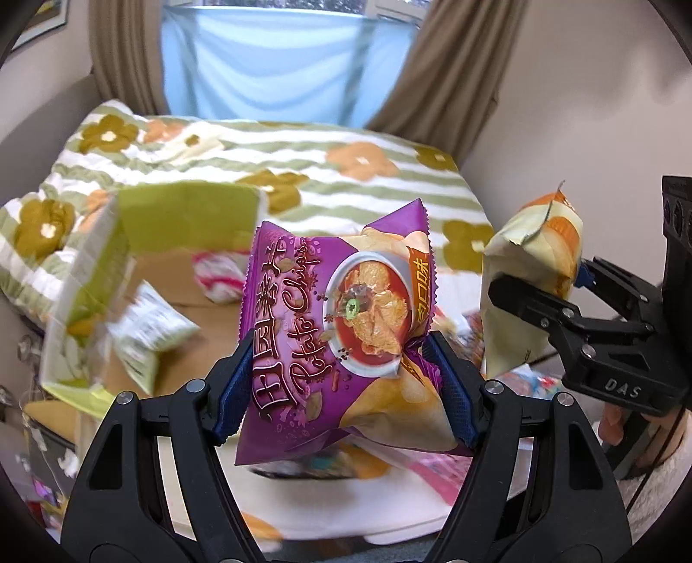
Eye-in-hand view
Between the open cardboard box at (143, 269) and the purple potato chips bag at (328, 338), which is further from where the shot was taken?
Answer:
open cardboard box
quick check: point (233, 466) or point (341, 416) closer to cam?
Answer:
point (341, 416)
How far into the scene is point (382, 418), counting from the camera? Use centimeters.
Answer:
8.2
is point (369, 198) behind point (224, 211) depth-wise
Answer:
yes
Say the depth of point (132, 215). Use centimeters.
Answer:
30.9
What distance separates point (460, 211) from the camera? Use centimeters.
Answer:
92.7
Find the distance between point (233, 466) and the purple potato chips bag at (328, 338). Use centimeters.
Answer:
26.7
